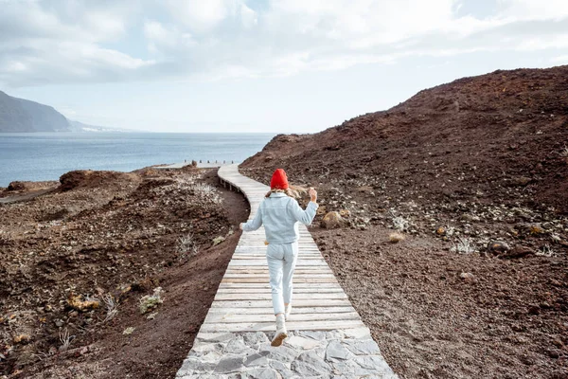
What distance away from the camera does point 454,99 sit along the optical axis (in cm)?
2214

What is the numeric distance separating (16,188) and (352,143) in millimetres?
25168

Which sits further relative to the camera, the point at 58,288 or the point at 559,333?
the point at 58,288

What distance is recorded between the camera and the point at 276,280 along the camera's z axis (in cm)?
383

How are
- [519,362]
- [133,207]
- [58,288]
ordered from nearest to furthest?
1. [519,362]
2. [58,288]
3. [133,207]

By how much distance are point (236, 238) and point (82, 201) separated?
12.8m

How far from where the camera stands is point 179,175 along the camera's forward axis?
2331 cm

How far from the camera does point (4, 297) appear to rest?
7.76 m

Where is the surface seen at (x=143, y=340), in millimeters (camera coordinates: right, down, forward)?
(-1915, 2056, 4598)

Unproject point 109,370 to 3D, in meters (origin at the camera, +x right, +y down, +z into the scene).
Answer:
(-2.05, 2.13, 3.97)

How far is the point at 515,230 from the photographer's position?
7.76 meters

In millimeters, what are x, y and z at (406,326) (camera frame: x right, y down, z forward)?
(1587, 1771, 4371)

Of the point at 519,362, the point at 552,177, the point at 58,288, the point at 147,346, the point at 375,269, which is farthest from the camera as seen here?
the point at 552,177

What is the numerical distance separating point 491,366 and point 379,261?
3014 millimetres

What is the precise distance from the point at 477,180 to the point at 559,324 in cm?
841

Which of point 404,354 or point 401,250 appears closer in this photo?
point 404,354

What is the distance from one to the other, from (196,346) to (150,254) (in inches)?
263

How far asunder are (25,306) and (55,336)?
6.99 feet

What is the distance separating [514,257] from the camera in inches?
248

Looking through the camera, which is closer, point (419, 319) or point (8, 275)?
point (419, 319)

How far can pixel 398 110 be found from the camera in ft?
82.1

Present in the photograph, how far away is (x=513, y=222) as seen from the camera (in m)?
8.30

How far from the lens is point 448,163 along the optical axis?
1374 cm
